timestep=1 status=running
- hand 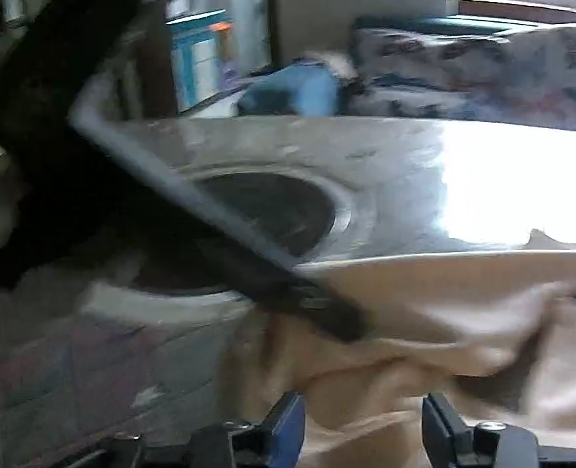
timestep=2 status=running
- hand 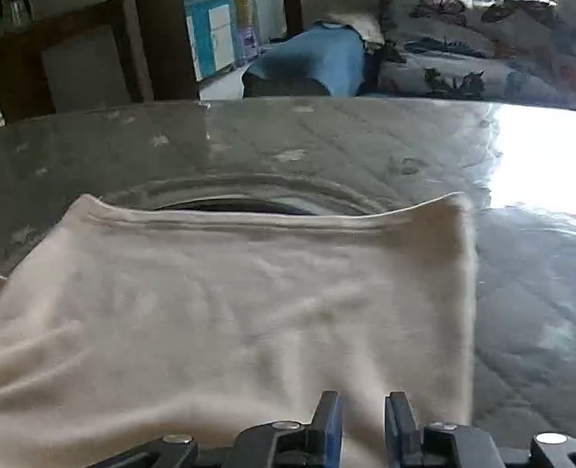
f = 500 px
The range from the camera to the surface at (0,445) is 19.0 centimetres.
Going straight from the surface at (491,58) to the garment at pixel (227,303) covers 149.1 centimetres.
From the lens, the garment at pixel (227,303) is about 25.2 centimetres away.
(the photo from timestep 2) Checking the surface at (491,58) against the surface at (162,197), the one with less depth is the surface at (162,197).
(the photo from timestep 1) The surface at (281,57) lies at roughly 220.9 centimetres from the camera.
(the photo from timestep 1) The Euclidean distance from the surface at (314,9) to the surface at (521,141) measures 173.2 centimetres.
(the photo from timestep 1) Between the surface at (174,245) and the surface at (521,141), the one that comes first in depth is the surface at (174,245).
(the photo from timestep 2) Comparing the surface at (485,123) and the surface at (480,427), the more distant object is the surface at (485,123).
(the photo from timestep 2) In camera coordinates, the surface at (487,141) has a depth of 37.8 centimetres.
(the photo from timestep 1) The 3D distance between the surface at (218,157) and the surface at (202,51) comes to 311.0 centimetres.
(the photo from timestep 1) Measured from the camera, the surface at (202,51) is 341.3 centimetres away.
